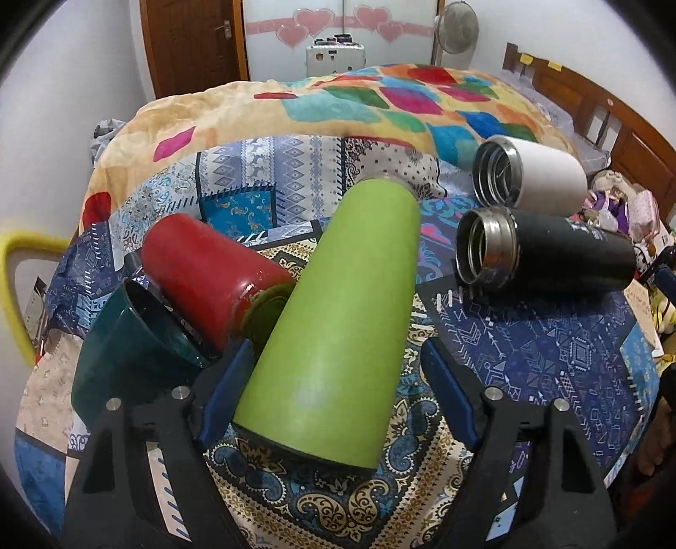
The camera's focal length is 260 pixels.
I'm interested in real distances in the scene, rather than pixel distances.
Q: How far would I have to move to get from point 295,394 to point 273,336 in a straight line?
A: 3.1 centimetres.
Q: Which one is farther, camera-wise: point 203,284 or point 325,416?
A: Point 203,284.
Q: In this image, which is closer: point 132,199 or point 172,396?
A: Point 172,396.
